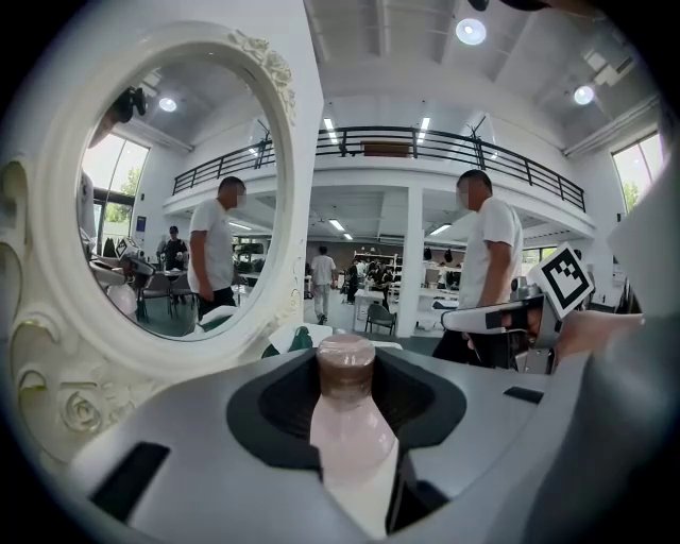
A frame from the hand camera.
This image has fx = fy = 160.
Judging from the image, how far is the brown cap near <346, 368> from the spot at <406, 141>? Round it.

11 ft.

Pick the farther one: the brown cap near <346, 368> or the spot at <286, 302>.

The spot at <286, 302>.

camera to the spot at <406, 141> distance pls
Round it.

7 ft.

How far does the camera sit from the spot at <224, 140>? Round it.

8 ft.

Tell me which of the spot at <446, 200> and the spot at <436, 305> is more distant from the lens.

The spot at <436, 305>.

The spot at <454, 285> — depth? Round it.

8 ft.

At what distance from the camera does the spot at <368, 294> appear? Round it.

10 ft.

